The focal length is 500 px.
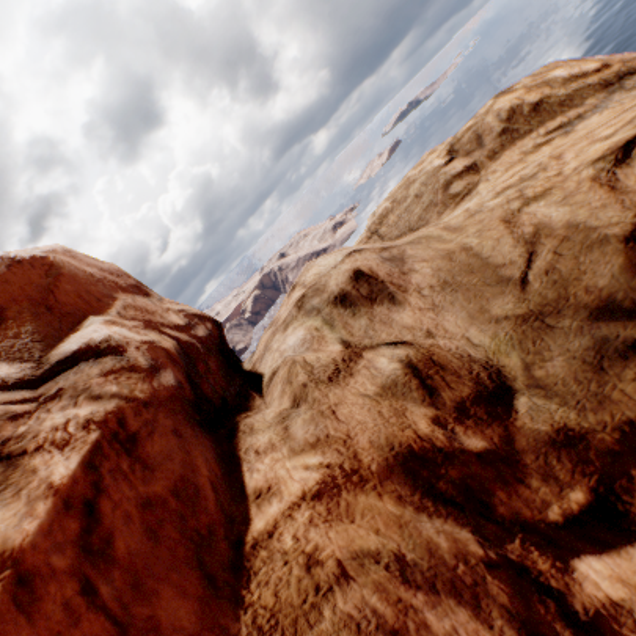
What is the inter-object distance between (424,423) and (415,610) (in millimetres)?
1918

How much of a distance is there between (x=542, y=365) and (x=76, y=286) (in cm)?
529

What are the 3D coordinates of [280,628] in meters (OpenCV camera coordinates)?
(-0.23, 1.89, 2.87)

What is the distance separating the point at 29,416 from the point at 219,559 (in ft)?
6.30

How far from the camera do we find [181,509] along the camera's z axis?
3.55 meters

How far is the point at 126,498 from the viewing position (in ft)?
11.0

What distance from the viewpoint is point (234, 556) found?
11.2 ft

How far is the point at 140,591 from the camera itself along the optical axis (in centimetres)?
288

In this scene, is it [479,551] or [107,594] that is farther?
[479,551]

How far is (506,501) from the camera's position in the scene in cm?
404

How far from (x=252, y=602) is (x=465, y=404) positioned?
2739 mm

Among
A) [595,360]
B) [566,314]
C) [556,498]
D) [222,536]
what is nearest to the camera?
[222,536]

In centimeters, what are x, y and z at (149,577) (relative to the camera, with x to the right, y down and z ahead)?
(-107, 164, 298)

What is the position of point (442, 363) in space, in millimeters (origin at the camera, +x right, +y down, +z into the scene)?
(1272, 497, 5269)

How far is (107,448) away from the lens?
3.55 metres

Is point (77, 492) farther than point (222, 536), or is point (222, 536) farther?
point (222, 536)

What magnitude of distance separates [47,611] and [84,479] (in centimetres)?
91

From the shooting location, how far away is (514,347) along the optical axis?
5.27m

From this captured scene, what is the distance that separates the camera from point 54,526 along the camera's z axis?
278cm

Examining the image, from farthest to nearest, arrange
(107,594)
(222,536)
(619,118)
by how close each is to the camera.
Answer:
(619,118) → (222,536) → (107,594)

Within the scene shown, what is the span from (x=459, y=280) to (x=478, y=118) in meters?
4.99

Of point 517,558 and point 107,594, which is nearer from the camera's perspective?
point 107,594

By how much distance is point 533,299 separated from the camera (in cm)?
545
